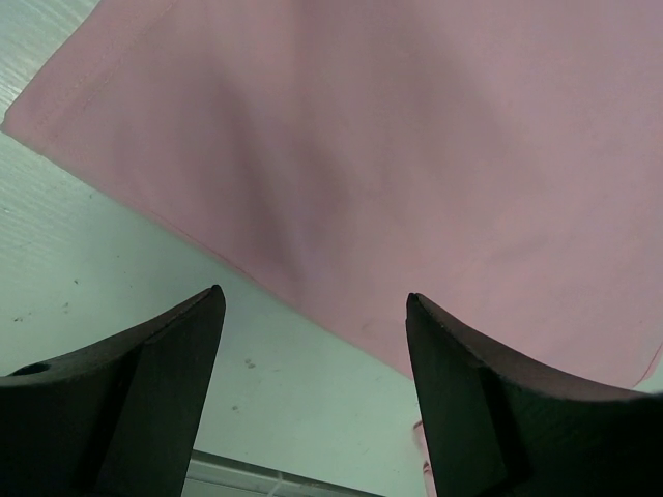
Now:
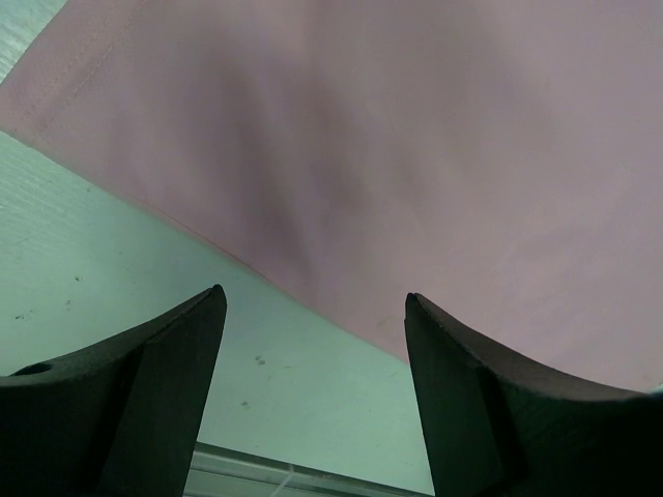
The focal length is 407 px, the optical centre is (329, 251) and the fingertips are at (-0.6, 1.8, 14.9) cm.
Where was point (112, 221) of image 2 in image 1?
[112, 225]
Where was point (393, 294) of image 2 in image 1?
[376, 297]
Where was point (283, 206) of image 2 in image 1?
[273, 213]
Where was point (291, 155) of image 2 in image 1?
[280, 166]
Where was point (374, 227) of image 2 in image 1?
[358, 232]
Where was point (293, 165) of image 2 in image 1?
[282, 175]
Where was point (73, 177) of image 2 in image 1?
[77, 184]
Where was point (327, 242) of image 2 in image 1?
[315, 248]
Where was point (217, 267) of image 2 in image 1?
[210, 271]
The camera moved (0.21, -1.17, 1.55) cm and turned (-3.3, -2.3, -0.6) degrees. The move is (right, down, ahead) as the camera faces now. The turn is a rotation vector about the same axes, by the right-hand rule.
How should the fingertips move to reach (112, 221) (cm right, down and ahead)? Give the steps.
Match in image 1: (112, 225)
Lens distortion: small
Corrected for the turn = (112, 225) rotated by (3.3, 2.3, 0.6) degrees = (132, 200)
Shift in y = 200 - 221 = -21 px
Pixels from centre = 200 - 251 = -51 px
Depth = (focal length * move down - pixels from centre * move ahead) / shift = (407 * (-1.17) - (-51) * 1.55) / (-21) = (-476.19 - (-79.05)) / (-21) = -397.14 / (-21) = 18.9 cm
Right of the camera = (x - centre x) * depth / focal length = (112 - 329) * 18.9 / 407 = -10.1 cm
Down from the camera = (y - centre y) * depth / focal length = (221 - 251) * 18.9 / 407 = -1.4 cm
Offset = (right, down, depth) - fingertips = (-10.1, -1.4, 18.9) - (-0.6, 1.8, 14.9) = (-9.5, -3.2, 4.0) cm
Would closing now pinch that exact spot? no
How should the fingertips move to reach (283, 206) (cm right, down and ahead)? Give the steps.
Match in image 1: (273, 213)
Lens distortion: small
Corrected for the turn = (273, 213) rotated by (3.3, 2.3, 0.6) degrees = (290, 189)
Shift in y = 189 - 206 = -17 px
Pixels from centre = 189 - 251 = -62 px
Depth = (focal length * move down - pixels from centre * move ahead) / shift = (407 * (-1.17) - (-62) * 1.55) / (-17) = (-476.19 - (-96.1)) / (-17) = -380.09 / (-17) = 22.4 cm
Right of the camera = (x - centre x) * depth / focal length = (283 - 329) * 22.4 / 407 = -2.5 cm
Down from the camera = (y - centre y) * depth / focal length = (206 - 251) * 22.4 / 407 = -2.5 cm
Offset = (right, down, depth) - fingertips = (-2.5, -2.5, 22.4) - (-0.6, 1.8, 14.9) = (-1.9, -4.3, 7.5) cm
Would closing now pinch that exact spot? no
